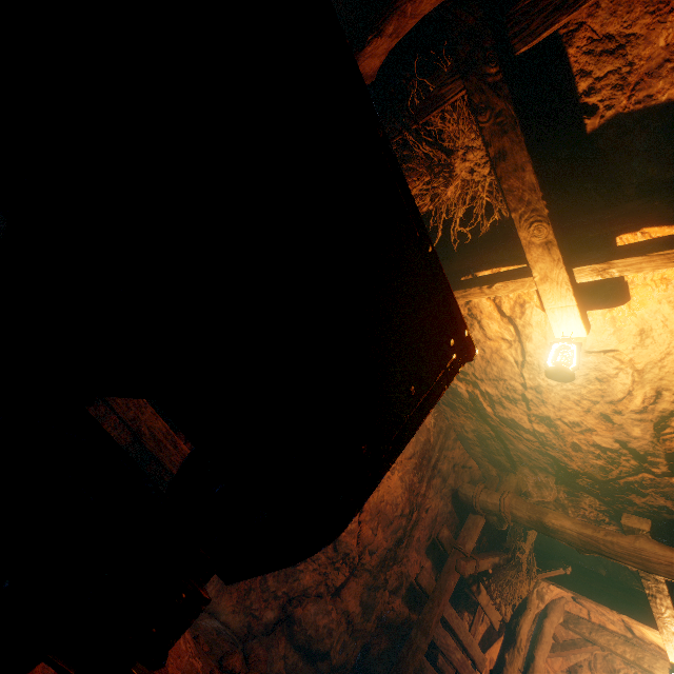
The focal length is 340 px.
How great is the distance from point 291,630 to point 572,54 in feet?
21.2

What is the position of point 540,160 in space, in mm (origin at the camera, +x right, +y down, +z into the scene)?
(1828, -1583, 3023)

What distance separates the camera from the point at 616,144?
2701 millimetres

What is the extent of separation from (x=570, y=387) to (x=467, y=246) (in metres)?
2.11

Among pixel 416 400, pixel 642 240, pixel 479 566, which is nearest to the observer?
pixel 416 400

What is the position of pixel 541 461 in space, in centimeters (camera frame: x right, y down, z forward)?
(317, 193, 522)

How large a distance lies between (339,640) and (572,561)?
4665 millimetres

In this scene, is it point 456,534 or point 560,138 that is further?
point 456,534

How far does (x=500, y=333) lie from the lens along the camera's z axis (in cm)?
438

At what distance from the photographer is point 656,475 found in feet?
13.0

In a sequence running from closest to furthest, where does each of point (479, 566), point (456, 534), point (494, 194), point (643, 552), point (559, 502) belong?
point (494, 194), point (643, 552), point (479, 566), point (559, 502), point (456, 534)

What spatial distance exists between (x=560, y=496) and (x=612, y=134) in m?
5.32

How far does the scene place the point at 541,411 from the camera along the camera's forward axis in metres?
4.52

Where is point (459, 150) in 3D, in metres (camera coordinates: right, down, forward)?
(1.22, -1.85, 3.34)

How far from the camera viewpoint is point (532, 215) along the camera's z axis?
290 cm

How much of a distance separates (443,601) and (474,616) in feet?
5.11

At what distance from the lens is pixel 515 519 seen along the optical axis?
5.20 metres

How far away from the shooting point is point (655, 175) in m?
2.67

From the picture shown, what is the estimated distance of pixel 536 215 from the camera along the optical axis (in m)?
2.88

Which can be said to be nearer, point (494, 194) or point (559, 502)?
point (494, 194)

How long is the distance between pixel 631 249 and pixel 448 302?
9.08ft

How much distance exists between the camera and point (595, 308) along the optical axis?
3.48 meters

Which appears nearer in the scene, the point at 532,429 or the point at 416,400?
the point at 416,400
